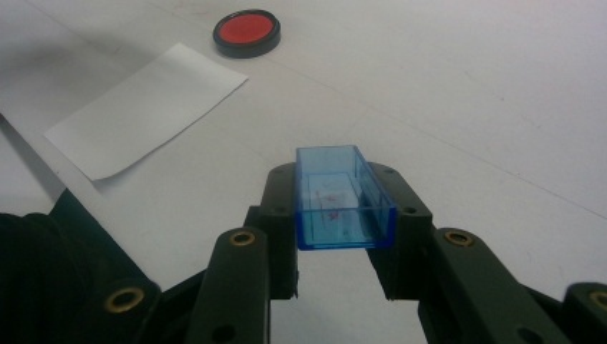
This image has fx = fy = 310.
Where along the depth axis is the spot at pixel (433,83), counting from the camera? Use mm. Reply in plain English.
The depth is 268 millimeters.
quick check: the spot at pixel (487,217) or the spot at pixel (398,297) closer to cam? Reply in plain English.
The spot at pixel (398,297), by the look of it.
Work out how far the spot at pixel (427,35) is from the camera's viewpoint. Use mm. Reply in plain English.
I'd estimate 310 millimeters.
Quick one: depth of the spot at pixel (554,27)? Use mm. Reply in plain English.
Around 304 millimeters.
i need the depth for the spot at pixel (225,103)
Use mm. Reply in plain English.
Looks like 268 millimeters.
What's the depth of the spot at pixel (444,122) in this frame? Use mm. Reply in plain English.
The camera is 241 millimeters from the spot at pixel (444,122).
